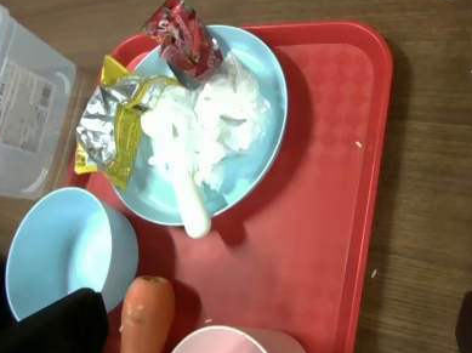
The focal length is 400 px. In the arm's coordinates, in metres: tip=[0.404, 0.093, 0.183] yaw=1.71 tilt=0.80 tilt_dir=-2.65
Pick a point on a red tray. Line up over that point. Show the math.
Red tray: at (269, 274)
Spot straight below the gripper: (375, 298)
Gap right in the picture ≈ -0.076 m
Gap up in the picture ≈ 0.017 m
Picture right, in the arm's axes = (cos(yaw), sin(yaw)) = (cos(1.71), sin(1.71)) = (-0.139, 0.990)
Picture up, in the arm's axes = (-sin(yaw), cos(yaw)) = (-0.990, -0.139)
Move = gap right * picture right + gap up * picture up = -0.076 * (-0.139, 0.990) + 0.017 * (-0.990, -0.139) = (-0.006, -0.078) m
Goal = tip + move = (0.404, 0.093) + (-0.006, -0.078) = (0.398, 0.015) m
Distance to move = sqrt((-0.006)^2 + (-0.078)^2) = 0.078 m
Lined up already (within 0.02 m)? 0.078 >= 0.02, so no
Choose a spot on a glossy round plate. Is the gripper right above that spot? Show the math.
Glossy round plate: at (148, 197)
Spot straight below the gripper: (375, 298)
Gap right in the picture ≈ -0.194 m
Gap up in the picture ≈ 0.086 m
Picture right, in the arm's axes = (cos(yaw), sin(yaw)) = (cos(1.71), sin(1.71)) = (-0.139, 0.990)
Picture up, in the arm's axes = (-sin(yaw), cos(yaw)) = (-0.990, -0.139)
Move = gap right * picture right + gap up * picture up = -0.194 * (-0.139, 0.990) + 0.086 * (-0.990, -0.139) = (-0.058, -0.204) m
Goal = tip + move = (0.404, 0.093) + (-0.058, -0.204) = (0.346, -0.111) m
Distance to move = sqrt((-0.058)^2 + (-0.204)^2) = 0.212 m
Lined up (within 0.02 m)? 0.212 >= 0.02, so no
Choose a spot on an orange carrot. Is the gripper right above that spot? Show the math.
Orange carrot: at (148, 306)
Spot straight below the gripper: (375, 298)
Gap right in the picture ≈ -0.158 m
Gap up in the picture ≈ -0.006 m
Picture right, in the arm's axes = (cos(yaw), sin(yaw)) = (cos(1.71), sin(1.71)) = (-0.139, 0.990)
Picture up, in the arm's axes = (-sin(yaw), cos(yaw)) = (-0.990, -0.139)
Move = gap right * picture right + gap up * picture up = -0.158 * (-0.139, 0.990) + (-0.006) * (-0.990, -0.139) = (0.028, -0.156) m
Goal = tip + move = (0.404, 0.093) + (0.028, -0.156) = (0.432, -0.063) m
Distance to move = sqrt(0.028^2 + (-0.156)^2) = 0.158 m
Lined up (within 0.02 m)? 0.158 >= 0.02, so no
